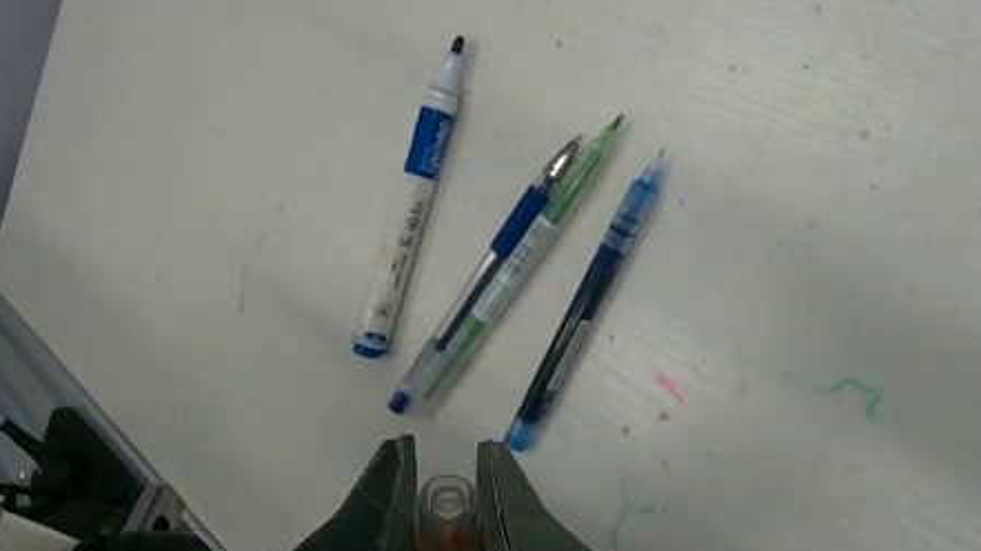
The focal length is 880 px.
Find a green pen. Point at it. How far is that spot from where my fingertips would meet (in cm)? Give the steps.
Where the fingertips would meet: pixel (449, 419), depth ~ 14.9 cm
Green pen: pixel (436, 367), depth ~ 35.8 cm
Forward = object depth - fingertip depth = 35.8 - 14.9 = 20.9 cm
Right of the fingertips ~ -0.7 cm
Down from the fingertips ~ 0.4 cm
Distance = sqrt(forward**2 + right**2 + down**2) = sqrt(20.9**2 + (-0.7)**2 + 0.4**2) = 20.9 cm
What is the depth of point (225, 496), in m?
0.448
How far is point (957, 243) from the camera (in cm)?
24.9
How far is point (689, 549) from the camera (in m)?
0.296
